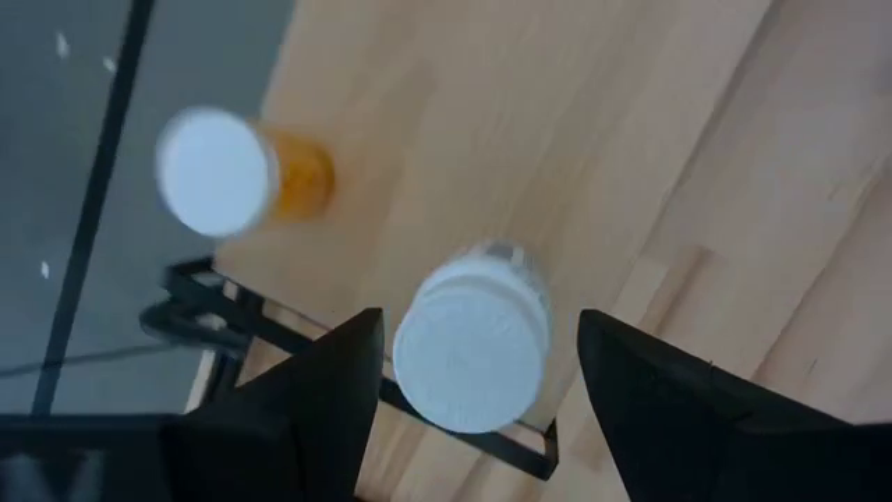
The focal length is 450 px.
(1) How far forward of the tool tip is the white cap at (x=218, y=165), along the tool axis? Round it.
Solution: approximately 7 cm
(2) The gripper must shift which way to line up with the white cap at (x=218, y=165), left or right?
Solution: left
(3) Vertical offset of the white cap at (x=218, y=165) w.r.t. gripper axis, end-effector frame. Round it.
Solution: up: 3 cm
